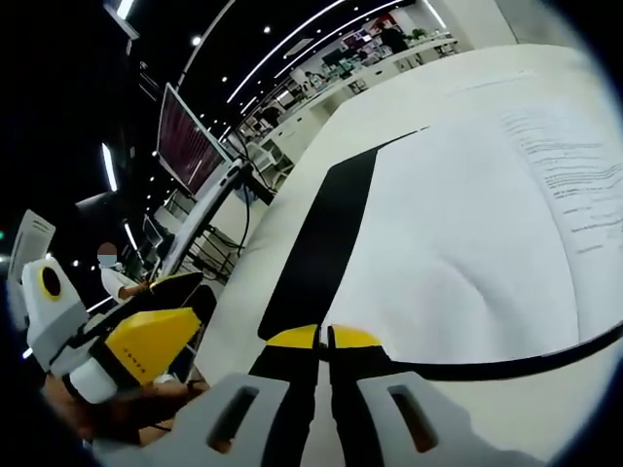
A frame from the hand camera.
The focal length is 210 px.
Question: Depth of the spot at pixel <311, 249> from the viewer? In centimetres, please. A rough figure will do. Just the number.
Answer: 26

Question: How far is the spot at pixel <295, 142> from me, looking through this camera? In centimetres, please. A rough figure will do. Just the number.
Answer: 251

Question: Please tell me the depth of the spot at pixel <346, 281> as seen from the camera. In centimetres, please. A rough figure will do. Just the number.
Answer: 18

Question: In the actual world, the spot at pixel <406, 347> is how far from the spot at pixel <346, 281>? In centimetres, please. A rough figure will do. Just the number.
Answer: 9

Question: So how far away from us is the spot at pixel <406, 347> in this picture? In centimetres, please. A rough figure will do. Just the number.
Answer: 11

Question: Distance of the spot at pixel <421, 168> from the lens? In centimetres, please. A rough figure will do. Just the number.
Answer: 20

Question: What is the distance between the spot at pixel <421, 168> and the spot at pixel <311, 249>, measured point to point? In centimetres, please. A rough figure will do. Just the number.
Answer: 16

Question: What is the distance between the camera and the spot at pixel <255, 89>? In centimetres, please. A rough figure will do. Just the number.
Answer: 436

